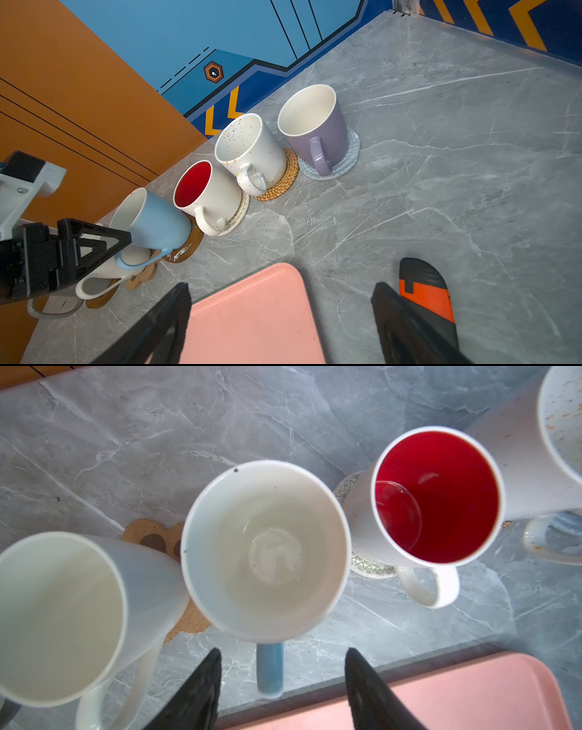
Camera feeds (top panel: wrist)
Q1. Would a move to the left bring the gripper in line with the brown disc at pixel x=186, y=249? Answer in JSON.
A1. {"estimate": true}

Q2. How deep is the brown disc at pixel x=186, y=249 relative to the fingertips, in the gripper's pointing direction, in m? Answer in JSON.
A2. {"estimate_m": 0.220}

